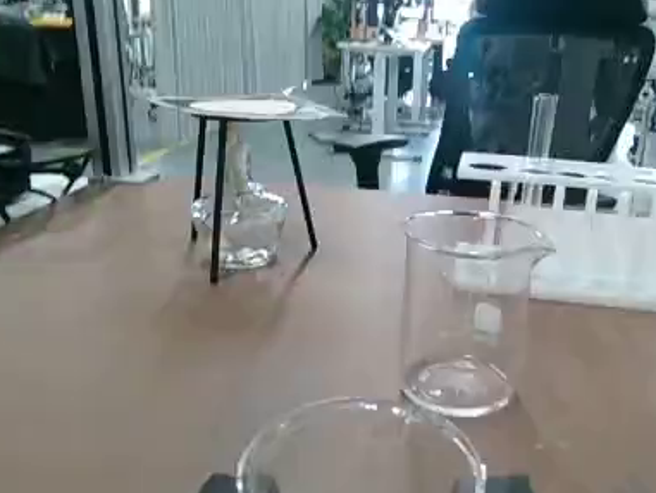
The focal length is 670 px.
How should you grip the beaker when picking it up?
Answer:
Gently, around its sides
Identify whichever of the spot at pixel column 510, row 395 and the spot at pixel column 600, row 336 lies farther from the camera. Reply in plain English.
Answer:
The spot at pixel column 600, row 336 sits farther back.
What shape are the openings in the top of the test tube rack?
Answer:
Round
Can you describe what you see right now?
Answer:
I see a brown table with glass beakers, a white rack holding a test tube, and a black-legged tripod with a glass container under it, with an office chair behind.
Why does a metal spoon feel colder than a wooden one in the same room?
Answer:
Metal conducts heat away from your hand faster than wood does.
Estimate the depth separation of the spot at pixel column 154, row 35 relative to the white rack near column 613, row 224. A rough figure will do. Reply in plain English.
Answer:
by 456 centimeters
